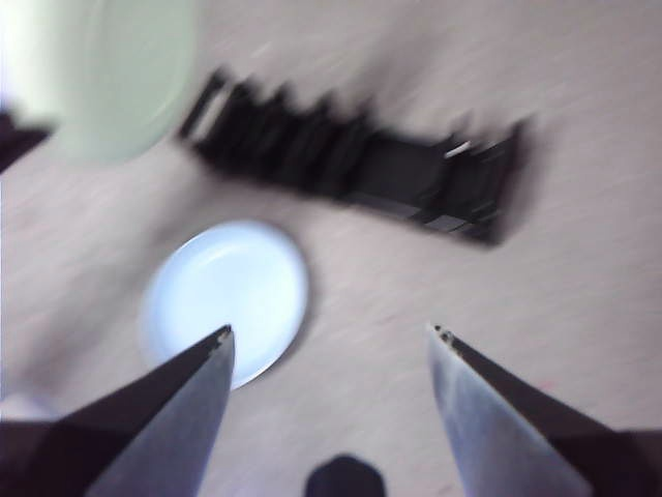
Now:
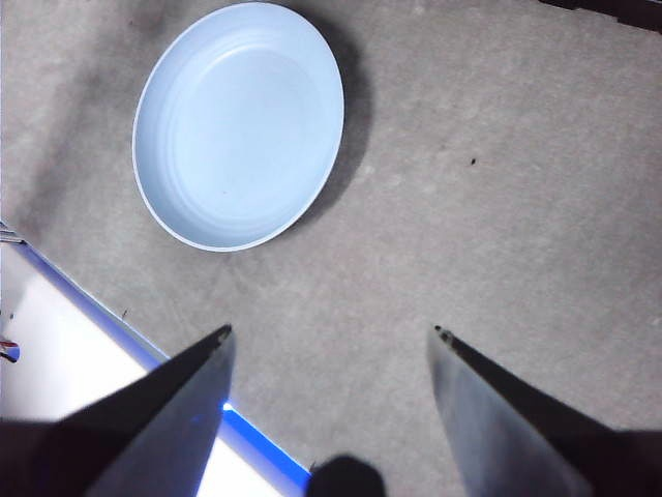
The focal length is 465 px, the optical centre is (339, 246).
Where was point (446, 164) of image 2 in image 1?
[370, 319]
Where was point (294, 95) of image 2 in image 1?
[266, 278]
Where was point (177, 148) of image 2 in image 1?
[178, 318]
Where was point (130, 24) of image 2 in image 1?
[142, 234]
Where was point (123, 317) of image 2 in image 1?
hidden
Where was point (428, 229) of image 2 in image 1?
[363, 362]
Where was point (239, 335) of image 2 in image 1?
[226, 460]
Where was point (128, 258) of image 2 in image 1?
hidden
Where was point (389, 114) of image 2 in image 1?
[331, 288]
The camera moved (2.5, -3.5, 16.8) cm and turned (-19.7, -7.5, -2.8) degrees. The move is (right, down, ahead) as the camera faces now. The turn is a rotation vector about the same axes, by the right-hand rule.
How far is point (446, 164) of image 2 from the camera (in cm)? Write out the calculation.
Same point in image 1: (370, 319)
Lens distortion: small
Corrected for the turn = (370, 319) rotated by (19.7, 7.5, 2.8) degrees = (433, 160)
Parallax in x = 433 - 446 = -13 px
Pixels from centre = 433 - 339 = 94 px
Depth = (focal length × move right - pixels from centre × move ahead) / parallax = (465 × 2.5 - 94 × 16.8) / (-13) = (1162.5 - 1579.2) / (-13) = -416.7 / (-13) = 32.1 cm
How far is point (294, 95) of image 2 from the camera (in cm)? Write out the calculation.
Same point in image 1: (266, 278)
Lens distortion: small
Corrected for the turn = (266, 278) rotated by (19.7, 7.5, 2.8) degrees = (329, 113)
Parallax in x = 329 - 294 = 35 px
Pixels from centre = 329 - 339 = -10 px
Depth = (focal length × move right - pixels from centre × move ahead) / parallax = (465 × 2.5 - (-10) × 16.8) / 35 = (1162.5 - (-168)) / 35 = 1330.5 / 35 = 38.0 cm
